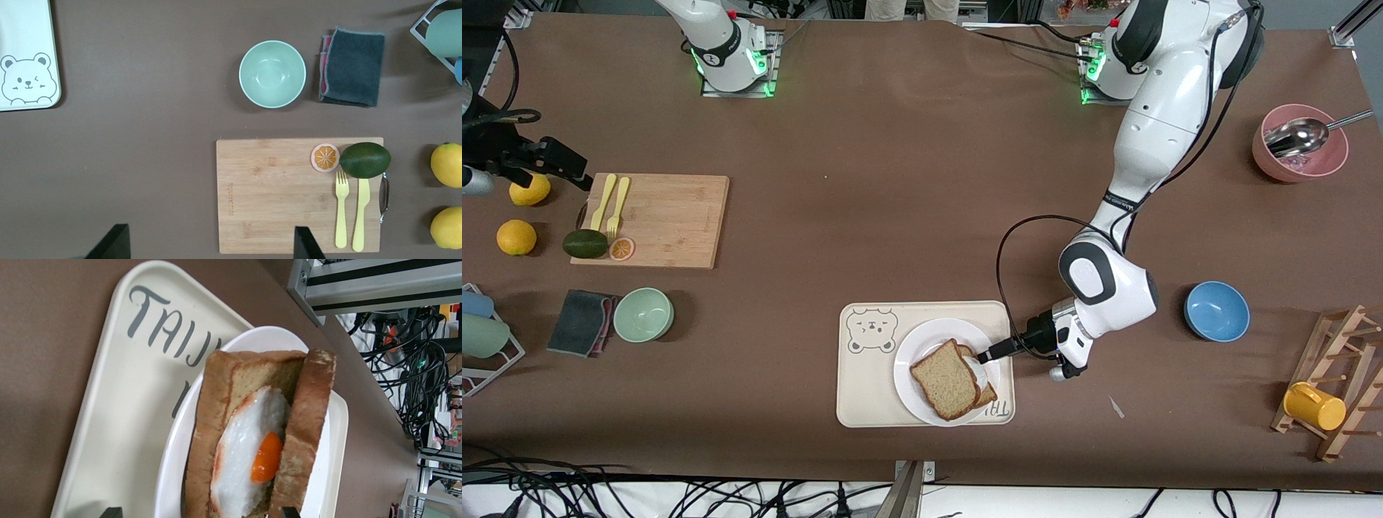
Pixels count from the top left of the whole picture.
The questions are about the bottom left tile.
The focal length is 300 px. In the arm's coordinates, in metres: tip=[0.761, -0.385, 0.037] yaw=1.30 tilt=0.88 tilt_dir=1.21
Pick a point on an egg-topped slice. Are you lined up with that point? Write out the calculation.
Egg-topped slice: pixel (254, 454)
Going straight down, the gripper lands at: (179, 506)
Error right in the picture ≈ 0.037 m
Error up in the picture ≈ 0.027 m
Picture right, in the arm's axes = (cos(yaw), sin(yaw)) = (cos(1.30), sin(1.30)) = (0.267, 0.964)
Picture up, in the arm's axes = (-sin(yaw), cos(yaw)) = (-0.964, 0.267)
Move = error right * picture right + error up * picture up = 0.037 * (0.267, 0.964) + 0.027 * (-0.964, 0.267) = (-0.016, 0.043) m
New position = tip + move = (0.761, -0.385) + (-0.016, 0.043) = (0.745, -0.342) m
Length of the move = sqrt((-0.016)^2 + 0.043^2) = 0.046 m
Lined up (within 0.02 m)? 0.046 >= 0.02, so no
